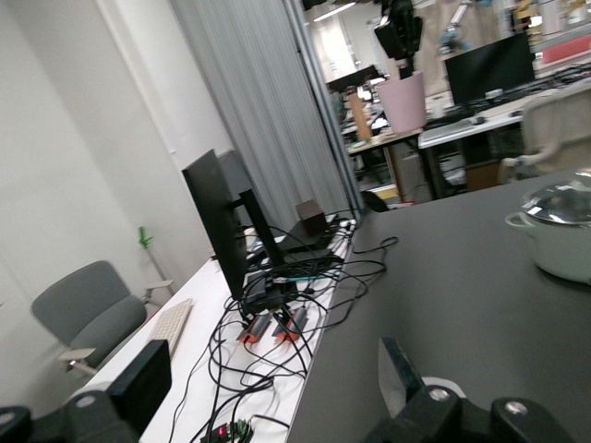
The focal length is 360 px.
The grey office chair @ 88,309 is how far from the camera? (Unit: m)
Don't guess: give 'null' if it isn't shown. 1.80 metres
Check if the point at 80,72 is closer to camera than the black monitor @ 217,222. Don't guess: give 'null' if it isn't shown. no
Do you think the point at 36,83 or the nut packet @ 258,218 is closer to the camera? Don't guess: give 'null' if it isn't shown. null
